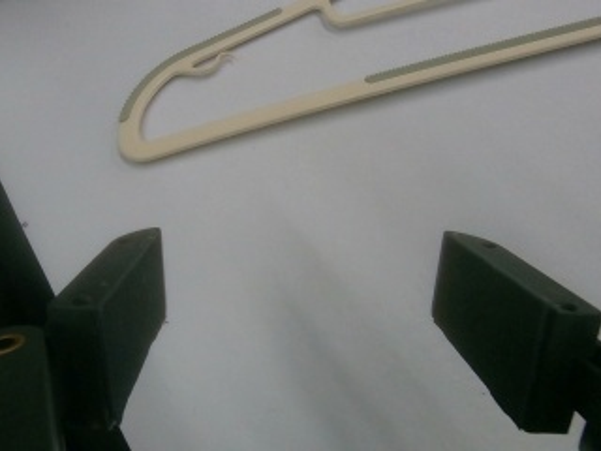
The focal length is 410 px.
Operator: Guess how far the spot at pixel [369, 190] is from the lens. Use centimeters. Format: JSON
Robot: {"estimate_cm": 20.0}
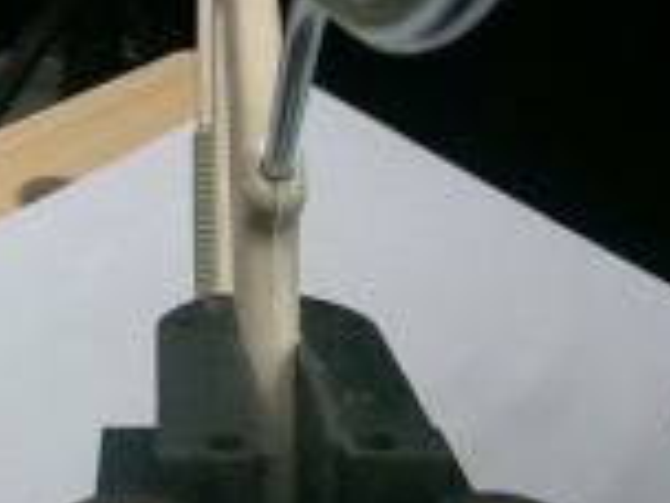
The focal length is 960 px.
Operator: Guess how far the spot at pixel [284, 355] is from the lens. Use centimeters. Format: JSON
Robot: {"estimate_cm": 10.7}
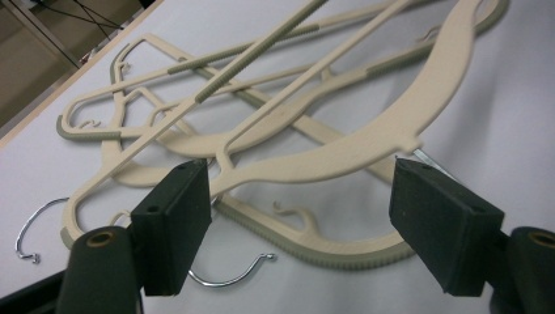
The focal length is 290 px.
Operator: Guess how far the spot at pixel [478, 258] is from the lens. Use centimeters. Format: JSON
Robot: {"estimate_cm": 6.7}
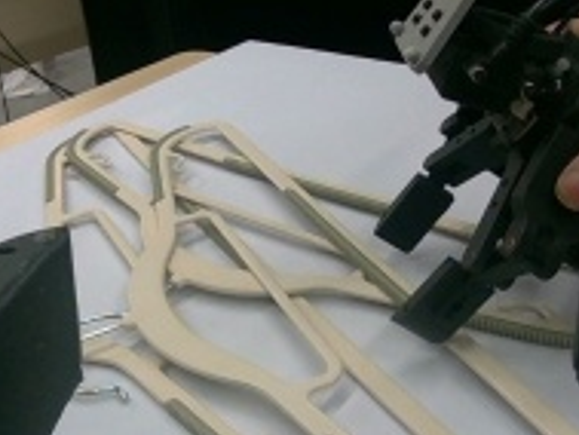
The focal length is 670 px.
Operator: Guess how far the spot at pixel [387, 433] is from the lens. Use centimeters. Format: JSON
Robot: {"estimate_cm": 26.4}
